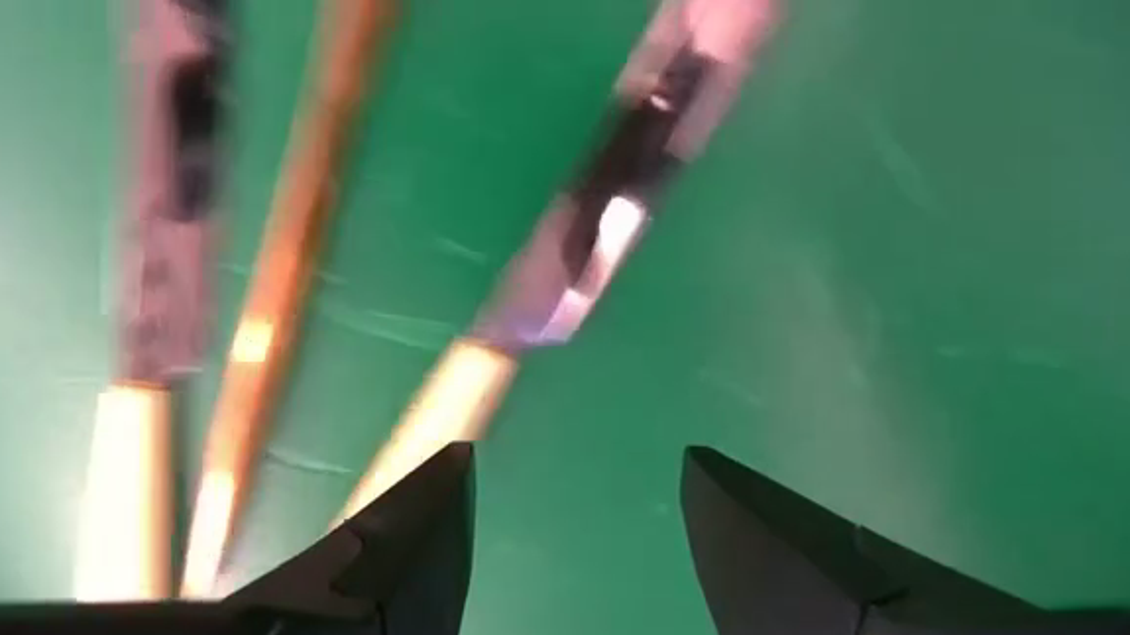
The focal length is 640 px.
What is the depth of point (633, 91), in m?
0.112
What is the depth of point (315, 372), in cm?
14.7
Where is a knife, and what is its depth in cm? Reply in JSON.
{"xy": [177, 46], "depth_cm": 11.5}
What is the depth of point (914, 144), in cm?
11.4
